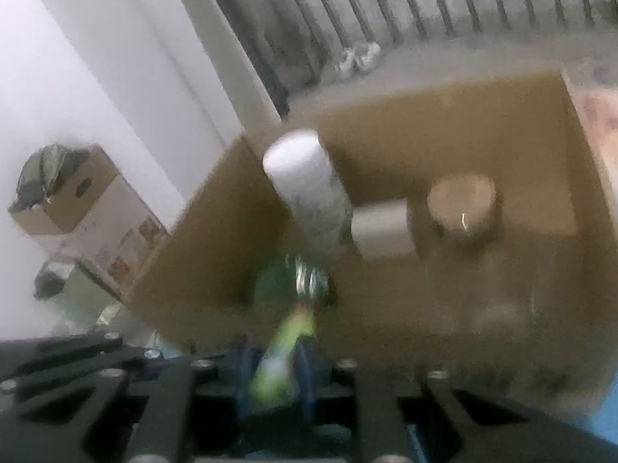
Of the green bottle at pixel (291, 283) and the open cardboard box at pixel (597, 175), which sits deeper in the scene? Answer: the green bottle
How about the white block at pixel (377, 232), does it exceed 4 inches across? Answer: no
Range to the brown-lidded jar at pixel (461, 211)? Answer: ~11.9 inches
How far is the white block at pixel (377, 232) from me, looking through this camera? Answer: ~13.6 inches
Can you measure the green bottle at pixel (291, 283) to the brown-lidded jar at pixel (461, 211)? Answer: ~5.8 inches
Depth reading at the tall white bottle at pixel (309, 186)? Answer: ~13.6 inches
